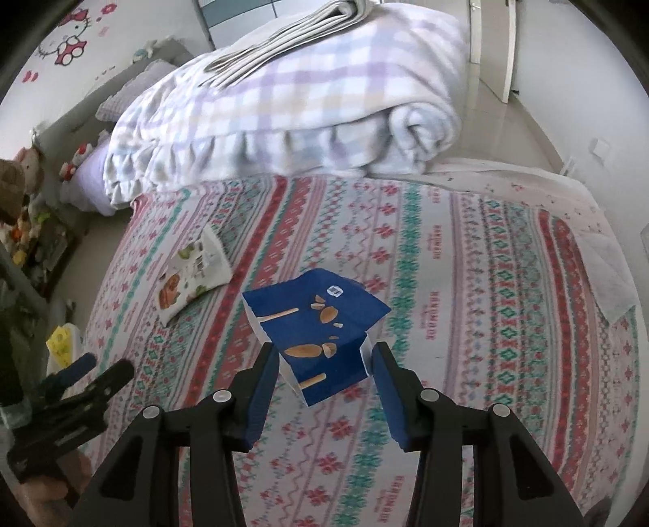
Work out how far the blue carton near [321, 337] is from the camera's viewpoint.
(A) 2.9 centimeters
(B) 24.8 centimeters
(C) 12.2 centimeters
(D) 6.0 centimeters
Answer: (C) 12.2 centimeters
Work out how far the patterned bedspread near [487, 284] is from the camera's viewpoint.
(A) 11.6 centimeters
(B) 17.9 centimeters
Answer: (B) 17.9 centimeters
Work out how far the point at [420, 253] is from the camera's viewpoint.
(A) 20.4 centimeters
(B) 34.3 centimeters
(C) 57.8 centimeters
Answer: (A) 20.4 centimeters
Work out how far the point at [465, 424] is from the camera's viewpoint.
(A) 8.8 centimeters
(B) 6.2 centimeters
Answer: (B) 6.2 centimeters
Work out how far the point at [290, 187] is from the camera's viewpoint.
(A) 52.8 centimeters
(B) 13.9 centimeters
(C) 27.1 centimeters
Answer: (C) 27.1 centimeters
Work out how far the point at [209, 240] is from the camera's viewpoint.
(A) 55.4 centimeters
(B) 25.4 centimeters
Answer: (B) 25.4 centimeters
